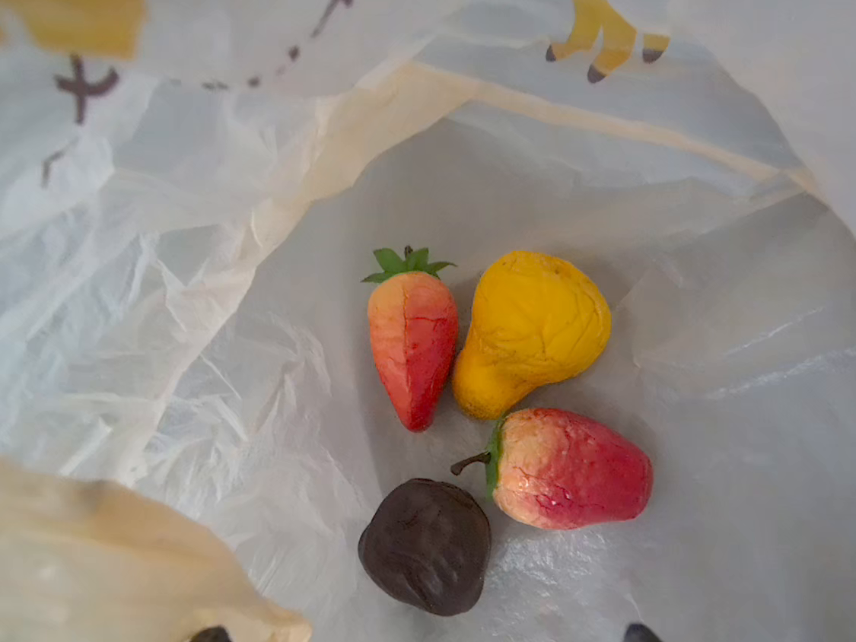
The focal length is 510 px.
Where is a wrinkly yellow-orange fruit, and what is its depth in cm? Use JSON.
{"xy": [540, 311], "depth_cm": 22.1}
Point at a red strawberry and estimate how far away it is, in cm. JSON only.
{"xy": [414, 308], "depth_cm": 24.4}
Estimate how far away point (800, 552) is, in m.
0.225
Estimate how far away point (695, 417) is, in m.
0.248
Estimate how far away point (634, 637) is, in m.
0.097
